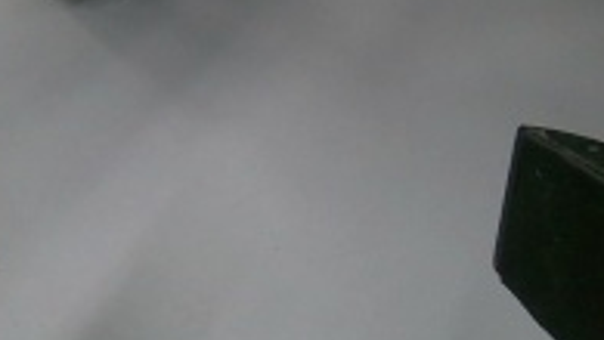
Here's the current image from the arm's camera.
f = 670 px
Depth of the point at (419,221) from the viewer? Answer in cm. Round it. roughly 20 cm
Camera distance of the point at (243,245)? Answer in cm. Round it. roughly 17 cm
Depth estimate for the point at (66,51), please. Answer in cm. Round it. roughly 19 cm
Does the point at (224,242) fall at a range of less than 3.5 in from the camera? no
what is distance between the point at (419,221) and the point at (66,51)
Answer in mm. roughly 114 mm
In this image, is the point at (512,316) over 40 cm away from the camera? no
